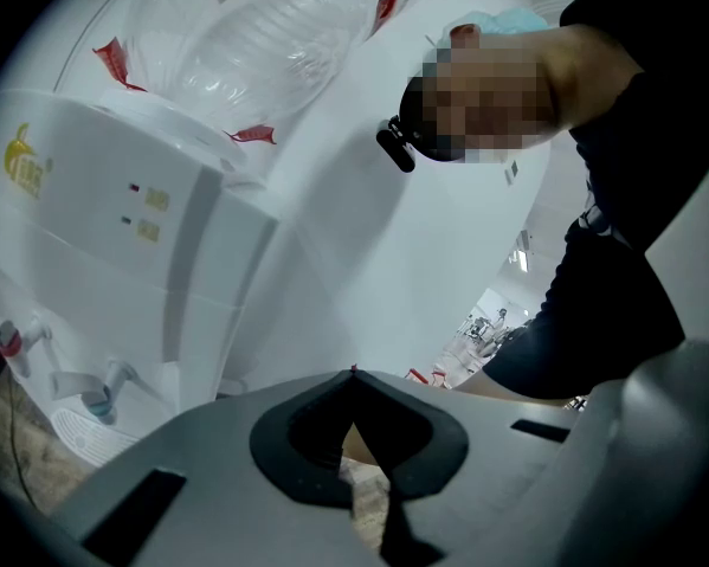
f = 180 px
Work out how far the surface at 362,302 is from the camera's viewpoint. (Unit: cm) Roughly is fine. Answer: 51 cm
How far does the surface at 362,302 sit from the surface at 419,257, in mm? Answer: 218 mm
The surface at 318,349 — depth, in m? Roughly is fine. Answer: 0.53 m
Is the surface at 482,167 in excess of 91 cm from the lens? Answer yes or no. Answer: no
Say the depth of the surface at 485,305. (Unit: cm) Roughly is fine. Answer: 524 cm
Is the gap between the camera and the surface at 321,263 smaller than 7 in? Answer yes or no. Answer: no
